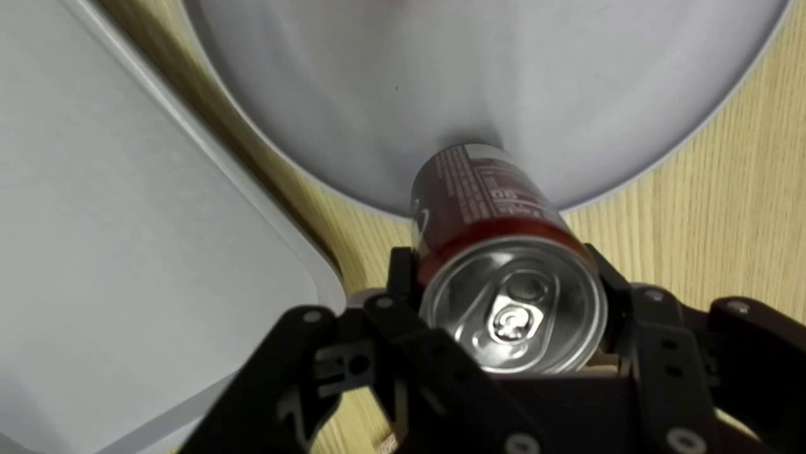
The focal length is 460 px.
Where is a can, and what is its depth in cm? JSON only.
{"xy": [507, 276], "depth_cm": 13.9}
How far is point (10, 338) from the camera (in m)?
0.290
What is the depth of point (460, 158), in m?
0.195
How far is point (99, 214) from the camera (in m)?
0.252
